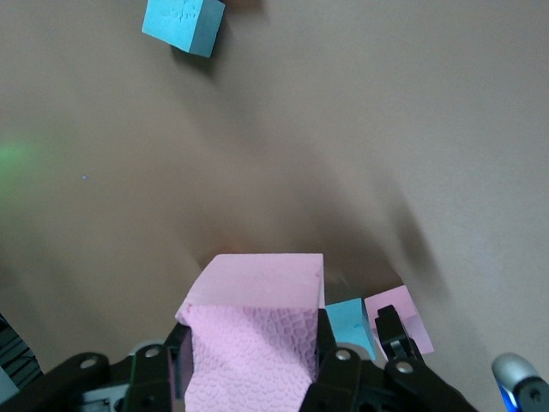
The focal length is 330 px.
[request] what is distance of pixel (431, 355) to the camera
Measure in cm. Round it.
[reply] 48 cm
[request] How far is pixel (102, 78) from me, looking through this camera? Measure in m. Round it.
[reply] 0.45 m
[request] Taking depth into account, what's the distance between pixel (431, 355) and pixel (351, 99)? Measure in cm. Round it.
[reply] 38 cm
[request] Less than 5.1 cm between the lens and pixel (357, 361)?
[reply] no
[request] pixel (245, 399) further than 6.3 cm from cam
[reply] yes
